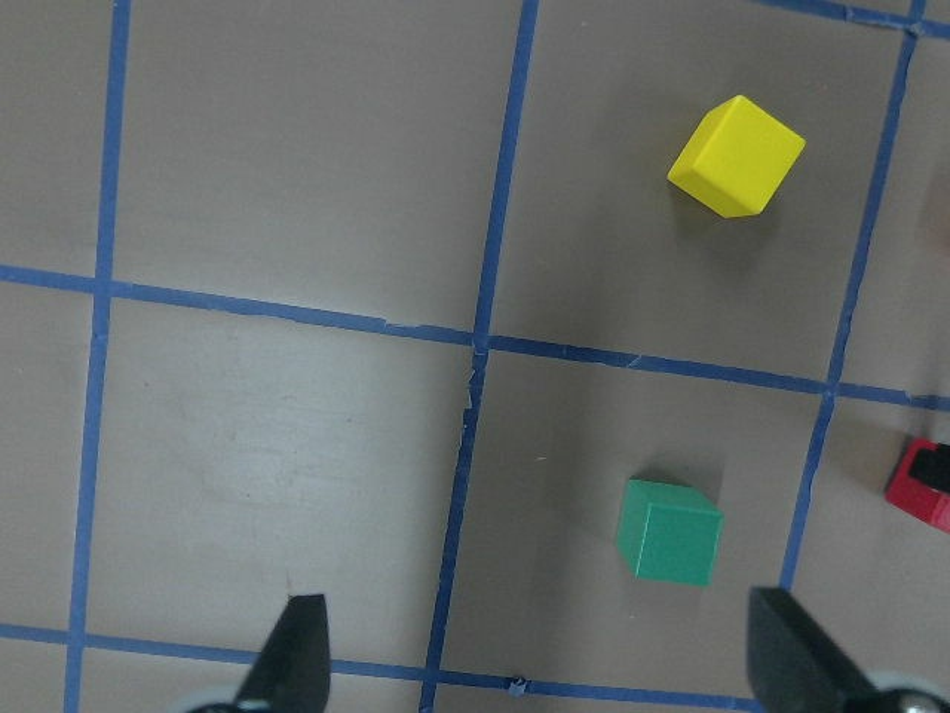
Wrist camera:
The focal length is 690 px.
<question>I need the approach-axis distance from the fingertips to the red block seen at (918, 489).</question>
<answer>The red block seen at (918, 489): 0.292m.</answer>
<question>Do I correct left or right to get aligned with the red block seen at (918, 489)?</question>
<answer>For the red block seen at (918, 489), it's right.</answer>
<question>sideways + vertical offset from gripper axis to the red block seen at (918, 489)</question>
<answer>Go 0.276m to the right and 0.062m down.</answer>
